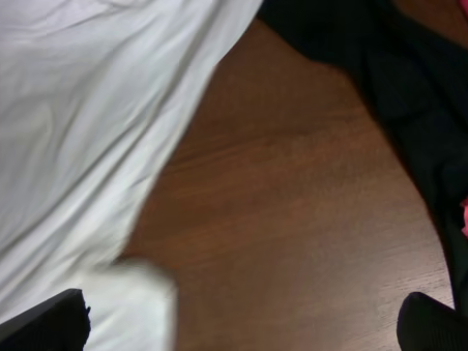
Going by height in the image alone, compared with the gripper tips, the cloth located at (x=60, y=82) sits higher.
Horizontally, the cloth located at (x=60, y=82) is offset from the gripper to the left.
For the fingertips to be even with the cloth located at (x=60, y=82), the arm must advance 317 millimetres.
